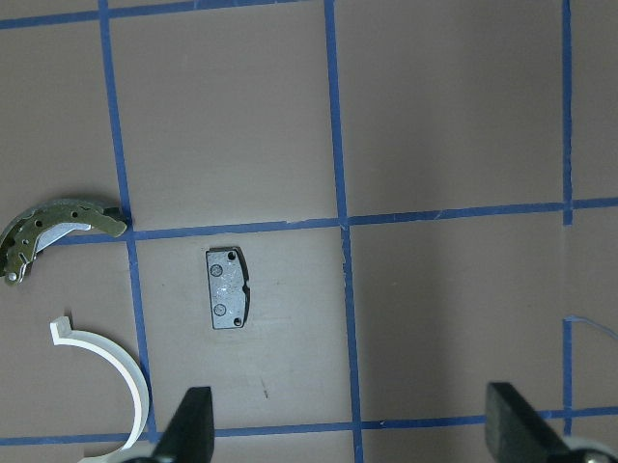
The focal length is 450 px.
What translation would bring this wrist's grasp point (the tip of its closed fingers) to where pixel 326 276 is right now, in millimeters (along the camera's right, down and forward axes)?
(5, -9, 338)

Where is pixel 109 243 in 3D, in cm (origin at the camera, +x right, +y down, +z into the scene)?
(-22.6, 1.1, 50.0)

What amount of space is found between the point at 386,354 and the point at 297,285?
0.420 ft

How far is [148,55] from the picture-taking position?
1.557 ft

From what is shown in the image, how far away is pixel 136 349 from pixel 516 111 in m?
0.494

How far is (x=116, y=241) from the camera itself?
1.640ft

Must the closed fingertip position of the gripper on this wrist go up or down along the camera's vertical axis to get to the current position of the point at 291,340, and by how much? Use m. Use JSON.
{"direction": "down", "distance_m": 0.065}

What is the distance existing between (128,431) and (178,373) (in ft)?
0.310

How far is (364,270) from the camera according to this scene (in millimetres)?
496

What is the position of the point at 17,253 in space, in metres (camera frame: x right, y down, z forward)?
(-0.314, 0.021, 0.478)

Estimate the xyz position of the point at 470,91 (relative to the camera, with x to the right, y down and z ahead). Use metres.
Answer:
(0.167, -0.150, 0.471)

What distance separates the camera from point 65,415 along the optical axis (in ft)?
1.724

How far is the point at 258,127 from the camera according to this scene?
48.1 cm

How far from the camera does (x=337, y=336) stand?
0.506 m

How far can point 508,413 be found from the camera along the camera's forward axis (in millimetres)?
128

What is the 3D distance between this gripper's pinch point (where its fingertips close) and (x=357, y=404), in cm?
38.3

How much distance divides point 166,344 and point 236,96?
0.289 metres

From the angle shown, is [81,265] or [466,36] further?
[81,265]

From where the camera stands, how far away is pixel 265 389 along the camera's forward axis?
515 mm

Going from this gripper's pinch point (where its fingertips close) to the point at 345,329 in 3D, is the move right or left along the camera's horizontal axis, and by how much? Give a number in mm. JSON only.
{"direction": "right", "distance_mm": 25}

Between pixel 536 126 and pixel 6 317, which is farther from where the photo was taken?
pixel 6 317

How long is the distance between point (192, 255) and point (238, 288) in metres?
0.065

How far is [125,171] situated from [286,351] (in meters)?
0.269

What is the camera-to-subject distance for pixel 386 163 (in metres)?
0.482
